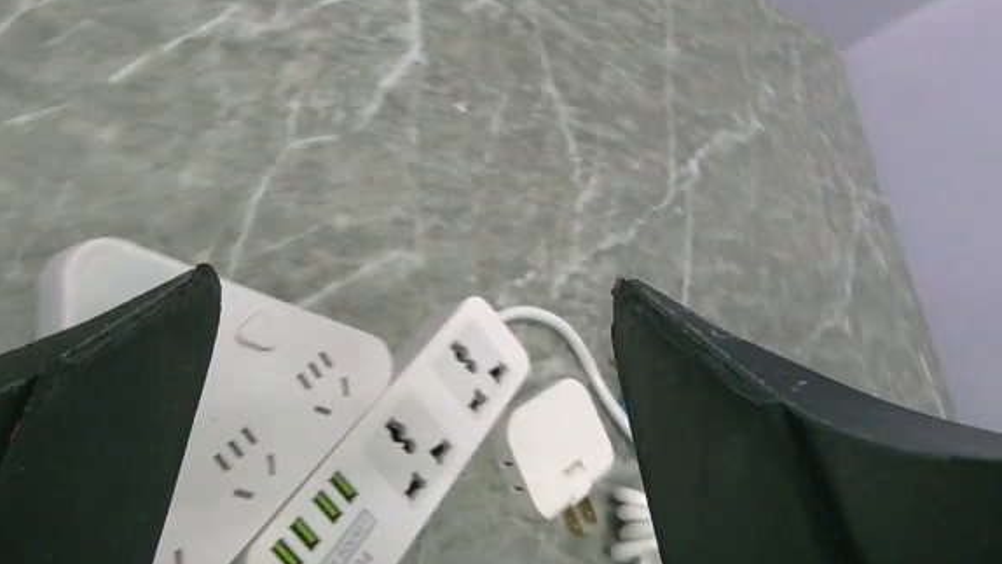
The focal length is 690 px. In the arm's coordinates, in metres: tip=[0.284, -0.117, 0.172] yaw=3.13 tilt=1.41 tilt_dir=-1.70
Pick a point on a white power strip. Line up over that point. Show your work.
White power strip: pixel (322, 561)
Going straight down, the gripper lands at: (219, 391)
Gap right in the picture ≈ 0.050 m
Gap up in the picture ≈ -0.052 m
Picture right, in the arm's axes = (cos(yaw), sin(yaw)) = (cos(3.13), sin(3.13)) = (-1.000, 0.012)
Picture up, in the arm's axes = (-sin(yaw), cos(yaw)) = (-0.012, -1.000)
Move = gap right · picture right + gap up · picture up = 0.050 · (-1.000, 0.012) + (-0.052) · (-0.012, -1.000) = (-0.049, 0.053) m
New position = tip + move = (0.284, -0.117) + (-0.049, 0.053) = (0.235, -0.064) m
Distance to move = √((-0.049)² + 0.053²) = 0.072 m
Lined up to begin with (within 0.02 m)? 0.072 ≥ 0.02, so no
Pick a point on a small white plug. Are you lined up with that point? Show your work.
Small white plug: pixel (557, 453)
Going straight down, the gripper lands at: (219, 391)
Gap right in the picture ≈ 0.180 m
Gap up in the picture ≈ -0.001 m
Picture right, in the arm's axes = (cos(yaw), sin(yaw)) = (cos(3.13), sin(3.13)) = (-1.000, 0.012)
Picture up, in the arm's axes = (-sin(yaw), cos(yaw)) = (-0.012, -1.000)
Move = gap right · picture right + gap up · picture up = 0.180 · (-1.000, 0.012) + (-0.001) · (-0.012, -1.000) = (-0.180, 0.003) m
New position = tip + move = (0.284, -0.117) + (-0.180, 0.003) = (0.104, -0.114) m
Distance to move = √((-0.180)² + 0.003²) = 0.180 m
Lined up (within 0.02 m)? 0.180 ≥ 0.02, so no
